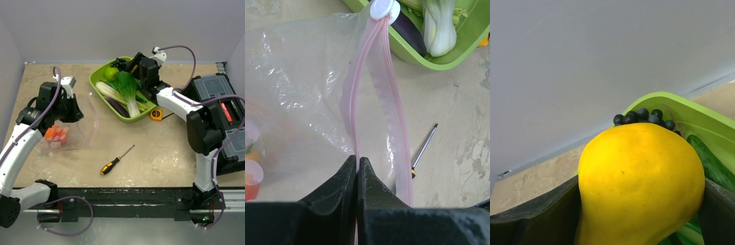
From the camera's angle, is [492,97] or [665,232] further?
[492,97]

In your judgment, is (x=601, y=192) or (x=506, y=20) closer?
(x=601, y=192)

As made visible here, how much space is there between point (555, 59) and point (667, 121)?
0.20 m

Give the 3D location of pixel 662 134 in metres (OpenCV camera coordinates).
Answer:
(0.026, 0.006, 0.111)

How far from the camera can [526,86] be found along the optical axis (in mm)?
406

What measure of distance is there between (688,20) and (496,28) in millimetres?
258

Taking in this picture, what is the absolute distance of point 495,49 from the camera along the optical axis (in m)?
0.34

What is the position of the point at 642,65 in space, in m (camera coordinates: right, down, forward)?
(0.049, -0.092, 0.356)

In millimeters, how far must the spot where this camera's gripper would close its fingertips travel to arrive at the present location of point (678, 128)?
212

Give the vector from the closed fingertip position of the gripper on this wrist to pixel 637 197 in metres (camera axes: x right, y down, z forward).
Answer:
(-0.008, -0.006, -0.050)

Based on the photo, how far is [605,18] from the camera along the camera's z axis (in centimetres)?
29.6

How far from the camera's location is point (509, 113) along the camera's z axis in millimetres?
468

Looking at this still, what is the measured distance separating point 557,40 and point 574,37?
25 millimetres

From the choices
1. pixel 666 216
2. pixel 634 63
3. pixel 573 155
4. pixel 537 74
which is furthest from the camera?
pixel 573 155

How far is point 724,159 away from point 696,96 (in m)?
0.14

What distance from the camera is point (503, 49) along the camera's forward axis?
346 millimetres

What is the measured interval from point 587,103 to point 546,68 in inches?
3.96

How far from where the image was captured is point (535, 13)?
0.30 metres

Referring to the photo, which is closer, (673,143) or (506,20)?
(673,143)

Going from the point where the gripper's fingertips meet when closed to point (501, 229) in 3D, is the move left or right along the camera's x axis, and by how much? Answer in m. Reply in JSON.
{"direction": "left", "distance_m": 0.047}

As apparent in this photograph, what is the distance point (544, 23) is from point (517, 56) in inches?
3.03

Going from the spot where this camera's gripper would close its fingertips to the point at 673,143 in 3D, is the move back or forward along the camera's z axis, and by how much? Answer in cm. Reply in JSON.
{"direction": "back", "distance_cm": 3.6}

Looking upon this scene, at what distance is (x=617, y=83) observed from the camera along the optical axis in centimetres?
38.9

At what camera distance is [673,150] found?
4.11 inches

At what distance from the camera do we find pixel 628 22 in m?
0.30

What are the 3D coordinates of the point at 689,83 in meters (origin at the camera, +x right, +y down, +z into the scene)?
(0.138, -0.069, 0.384)

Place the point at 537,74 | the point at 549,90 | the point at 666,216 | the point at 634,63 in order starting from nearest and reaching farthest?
the point at 666,216, the point at 634,63, the point at 537,74, the point at 549,90
